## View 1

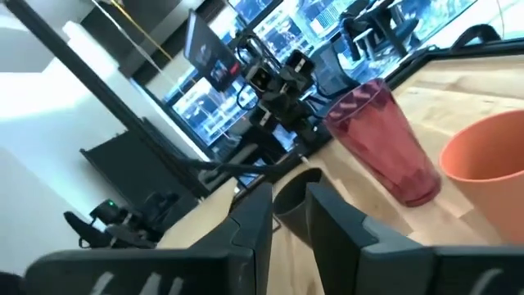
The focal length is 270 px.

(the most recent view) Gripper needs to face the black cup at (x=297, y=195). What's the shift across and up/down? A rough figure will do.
Approximately 0.03 m right and 0.12 m down.

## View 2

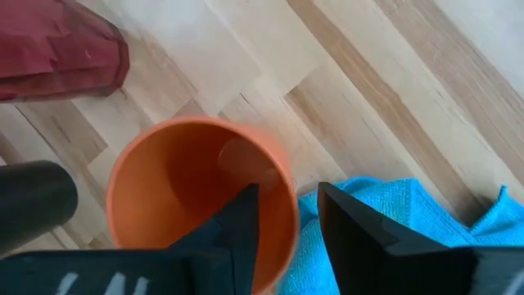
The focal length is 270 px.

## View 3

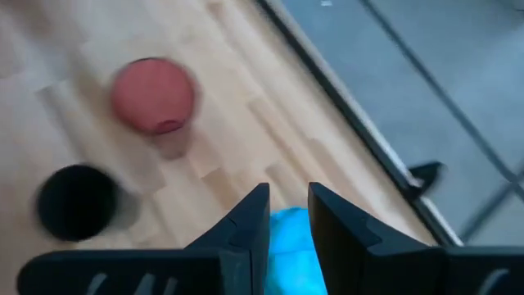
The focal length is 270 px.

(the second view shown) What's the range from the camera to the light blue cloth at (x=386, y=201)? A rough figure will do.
It's about 0.17 m away.

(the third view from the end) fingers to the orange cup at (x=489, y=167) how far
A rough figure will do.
I'd put it at 0.22 m.

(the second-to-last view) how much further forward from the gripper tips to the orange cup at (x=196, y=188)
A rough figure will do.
Approximately 0.06 m.

